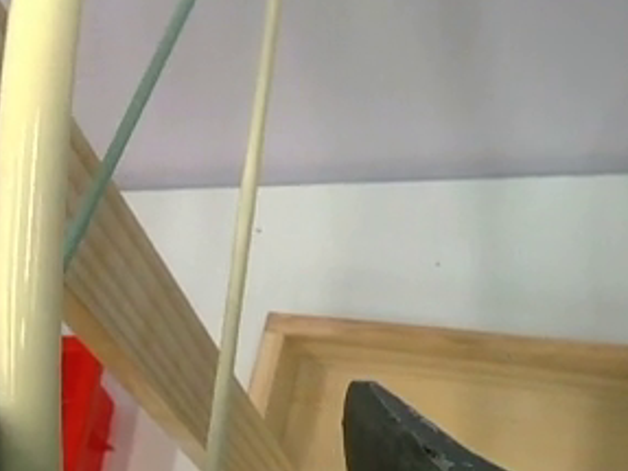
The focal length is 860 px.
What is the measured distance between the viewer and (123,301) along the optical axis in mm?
313

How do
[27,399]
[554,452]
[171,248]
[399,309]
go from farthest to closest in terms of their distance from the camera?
[171,248] > [399,309] > [554,452] > [27,399]

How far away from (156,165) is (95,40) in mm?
144

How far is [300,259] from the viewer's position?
678 millimetres

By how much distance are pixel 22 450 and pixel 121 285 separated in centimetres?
19.4

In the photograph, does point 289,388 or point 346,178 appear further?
point 346,178

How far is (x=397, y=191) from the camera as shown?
0.70 m

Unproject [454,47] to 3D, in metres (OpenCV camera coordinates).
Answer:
(0.091, -0.124, 0.592)

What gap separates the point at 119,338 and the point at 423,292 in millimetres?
364

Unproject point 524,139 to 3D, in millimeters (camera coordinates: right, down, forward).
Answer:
(152, -70, 659)

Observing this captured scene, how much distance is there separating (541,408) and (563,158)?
19.9 centimetres

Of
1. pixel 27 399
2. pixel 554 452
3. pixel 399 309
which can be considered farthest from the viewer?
pixel 399 309

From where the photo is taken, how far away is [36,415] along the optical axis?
12.1cm

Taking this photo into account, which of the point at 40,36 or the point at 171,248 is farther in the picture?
the point at 171,248

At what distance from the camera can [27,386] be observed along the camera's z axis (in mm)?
120

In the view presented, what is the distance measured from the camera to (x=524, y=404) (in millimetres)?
578

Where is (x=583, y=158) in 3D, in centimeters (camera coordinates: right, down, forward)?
(19.7, -5.6, 67.1)

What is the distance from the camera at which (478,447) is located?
0.57 meters

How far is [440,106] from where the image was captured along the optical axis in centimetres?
63.8

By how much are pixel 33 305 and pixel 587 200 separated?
593mm

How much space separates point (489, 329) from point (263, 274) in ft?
0.57

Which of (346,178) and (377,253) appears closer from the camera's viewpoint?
(377,253)

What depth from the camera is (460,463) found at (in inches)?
4.21
